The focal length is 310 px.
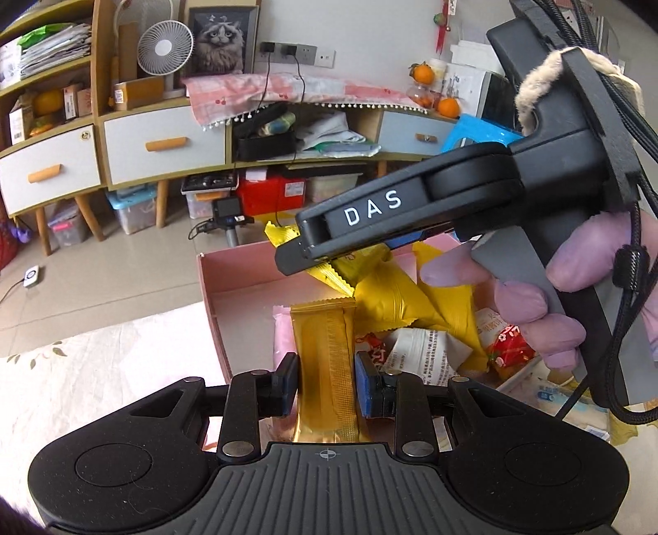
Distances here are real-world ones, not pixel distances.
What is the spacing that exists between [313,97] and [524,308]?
0.954m

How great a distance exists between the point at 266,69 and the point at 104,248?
83.9 cm

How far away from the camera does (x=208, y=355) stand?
216 millimetres

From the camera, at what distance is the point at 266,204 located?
39.47 inches

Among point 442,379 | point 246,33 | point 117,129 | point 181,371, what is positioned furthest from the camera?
point 246,33

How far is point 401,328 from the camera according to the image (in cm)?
19.6

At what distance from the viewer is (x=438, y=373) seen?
165mm

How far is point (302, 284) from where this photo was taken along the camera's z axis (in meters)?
0.283

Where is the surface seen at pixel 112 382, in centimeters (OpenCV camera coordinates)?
(-16.3, 7.3, 18.0)

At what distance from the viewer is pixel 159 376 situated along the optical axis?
0.194 m

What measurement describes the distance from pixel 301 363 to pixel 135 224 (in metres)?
0.978

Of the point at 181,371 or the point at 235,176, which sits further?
the point at 235,176

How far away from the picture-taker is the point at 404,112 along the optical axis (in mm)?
994

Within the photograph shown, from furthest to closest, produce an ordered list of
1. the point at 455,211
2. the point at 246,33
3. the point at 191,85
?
the point at 246,33, the point at 191,85, the point at 455,211

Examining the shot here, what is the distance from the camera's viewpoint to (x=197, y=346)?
0.221m

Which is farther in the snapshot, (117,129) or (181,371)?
(117,129)

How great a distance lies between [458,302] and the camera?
0.730ft

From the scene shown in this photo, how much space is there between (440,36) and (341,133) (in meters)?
0.836

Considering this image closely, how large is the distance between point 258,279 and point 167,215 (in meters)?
0.847

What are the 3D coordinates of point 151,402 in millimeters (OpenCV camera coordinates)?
(-53, 35, 76)

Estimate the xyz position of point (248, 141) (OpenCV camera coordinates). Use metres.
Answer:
(-0.240, -0.428, 0.826)

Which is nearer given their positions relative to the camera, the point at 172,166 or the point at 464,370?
the point at 464,370

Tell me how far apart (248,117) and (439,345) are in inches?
33.74
